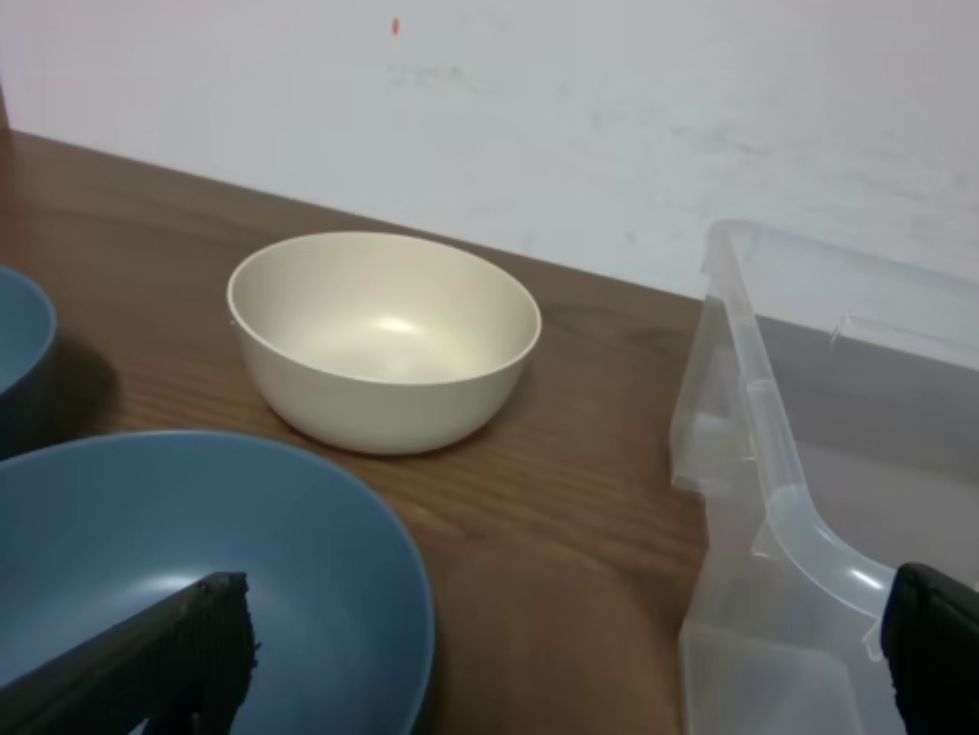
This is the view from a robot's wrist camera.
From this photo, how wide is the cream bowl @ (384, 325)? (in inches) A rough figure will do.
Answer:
6
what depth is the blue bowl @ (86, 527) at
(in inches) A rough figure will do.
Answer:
10
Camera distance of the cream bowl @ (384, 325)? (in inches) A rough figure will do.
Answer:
17
